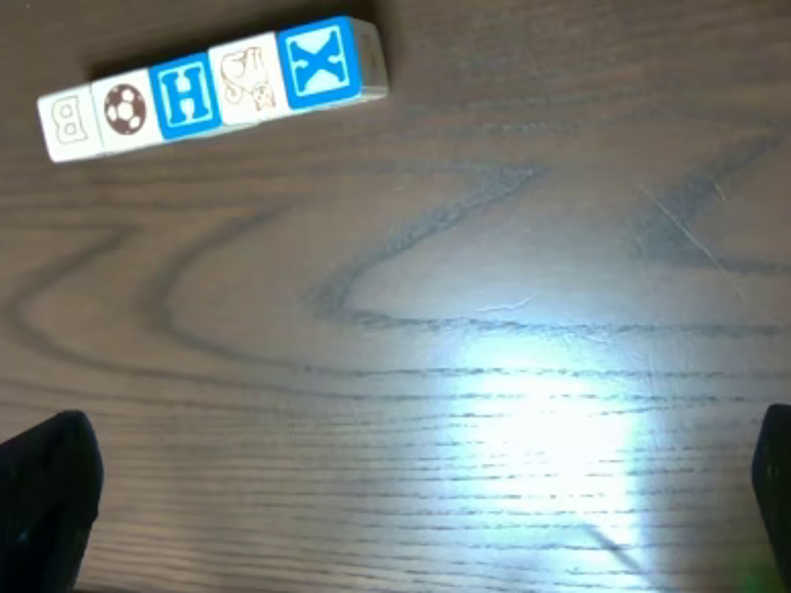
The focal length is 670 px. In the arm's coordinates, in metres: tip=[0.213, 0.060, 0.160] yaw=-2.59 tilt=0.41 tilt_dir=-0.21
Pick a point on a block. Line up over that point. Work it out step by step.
Block: at (330, 50)
Where the gripper would land: (548, 252)
Offset right in the picture ≈ -0.077 m
Offset up in the picture ≈ 0.074 m
Picture right, in the arm's axes = (cos(yaw), sin(yaw)) = (cos(-2.59), sin(-2.59)) = (-0.852, -0.524)
Picture up, in the arm's axes = (-sin(yaw), cos(yaw)) = (0.524, -0.852)
Move = offset right × picture right + offset up × picture up = -0.077 × (-0.852, -0.524) + 0.074 × (0.524, -0.852) = (0.104, -0.023) m
Goal = tip + move = (0.213, 0.060) + (0.104, -0.023) = (0.317, 0.037) m
Distance to move = √(0.104² + (-0.023)²) = 0.107 m
Lined up before the move (within 0.02 m)? 0.107 ≥ 0.02, so no
